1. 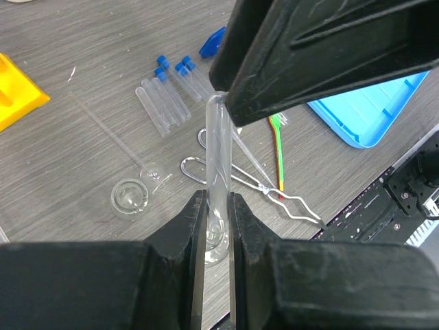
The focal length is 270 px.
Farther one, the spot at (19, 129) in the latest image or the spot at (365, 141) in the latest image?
the spot at (365, 141) in the latest image
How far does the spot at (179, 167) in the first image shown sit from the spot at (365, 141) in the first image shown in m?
0.318 m
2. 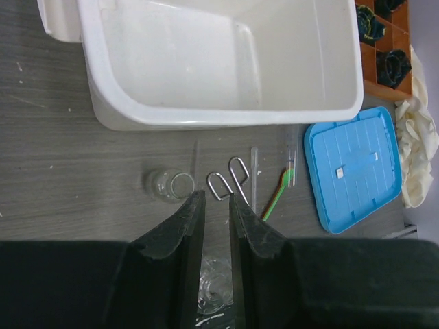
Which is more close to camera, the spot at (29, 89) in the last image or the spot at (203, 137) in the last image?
the spot at (29, 89) in the last image
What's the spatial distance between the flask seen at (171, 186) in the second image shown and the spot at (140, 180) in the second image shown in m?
0.079 m
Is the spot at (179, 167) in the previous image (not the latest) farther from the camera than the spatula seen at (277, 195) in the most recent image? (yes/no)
no
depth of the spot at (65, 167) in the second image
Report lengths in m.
0.324 m
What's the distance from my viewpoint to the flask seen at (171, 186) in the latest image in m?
0.313 m
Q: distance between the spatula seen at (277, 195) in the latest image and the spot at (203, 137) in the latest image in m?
0.176 m
